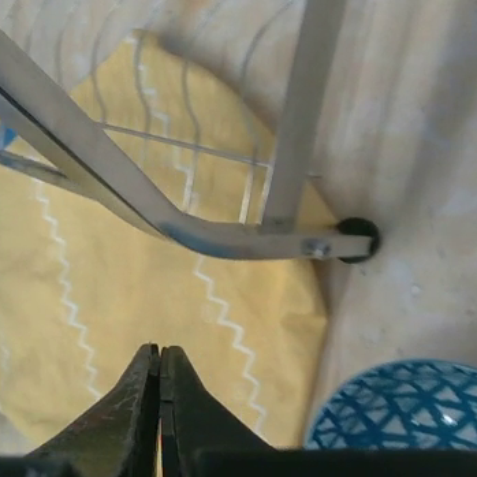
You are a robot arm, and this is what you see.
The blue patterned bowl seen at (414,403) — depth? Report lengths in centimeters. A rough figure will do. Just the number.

24

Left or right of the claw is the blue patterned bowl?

right

